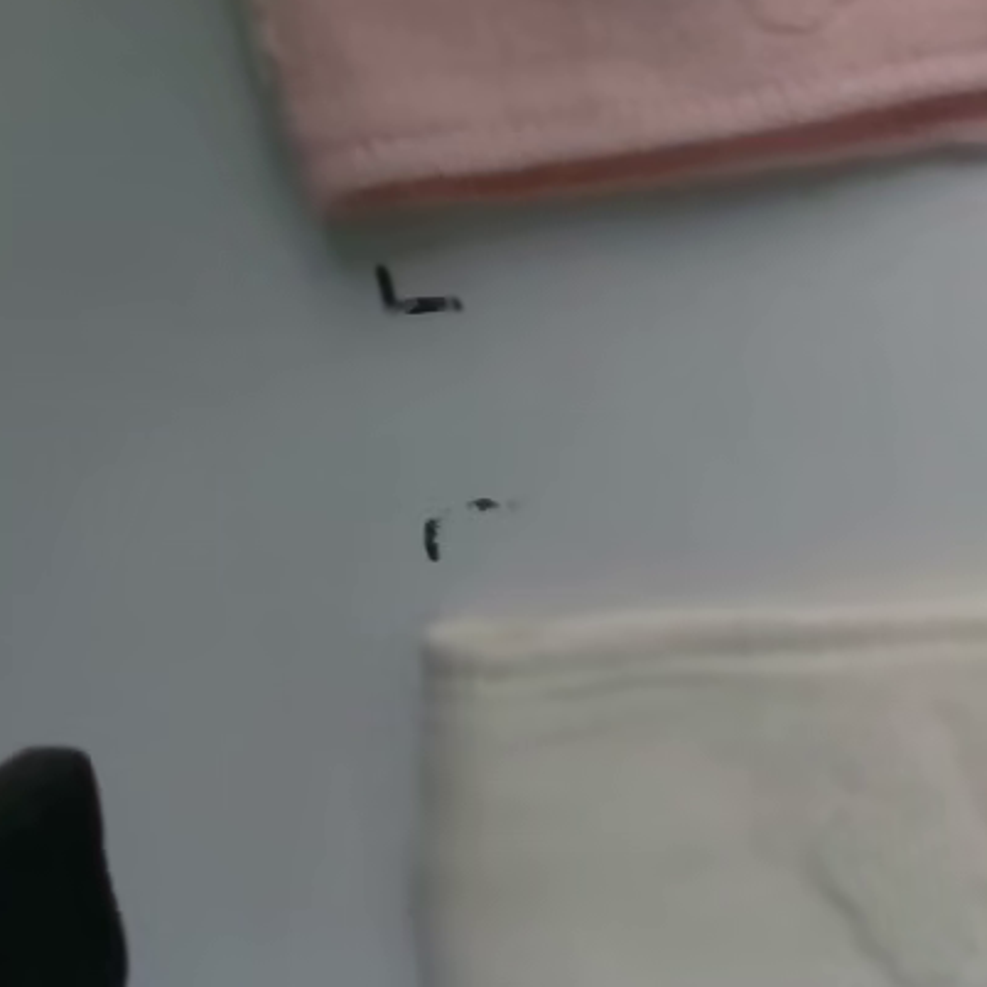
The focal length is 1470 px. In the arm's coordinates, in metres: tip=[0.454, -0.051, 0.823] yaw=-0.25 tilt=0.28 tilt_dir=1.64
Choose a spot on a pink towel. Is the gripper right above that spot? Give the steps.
Pink towel: pixel (519, 3)
Where the gripper would land: (724, 536)
Offset right in the image ≈ -0.029 m
Offset up in the image ≈ 0.075 m
Image right, in the arm's axes = (cos(yaw), sin(yaw)) = (cos(-0.25), sin(-0.25)) = (0.969, -0.247)
Image up, in the arm's axes = (-sin(yaw), cos(yaw)) = (0.247, 0.969)
Move = offset right × image right + offset up × image up = -0.029 × (0.969, -0.247) + 0.075 × (0.247, 0.969) = (-0.010, 0.080) m
Goal = tip + move = (0.454, -0.051) + (-0.010, 0.080) = (0.444, 0.029) m
Length of the move = √((-0.010)² + 0.080²) = 0.081 m
Lined up (within 0.02 m)? 0.081 ≥ 0.02, so no
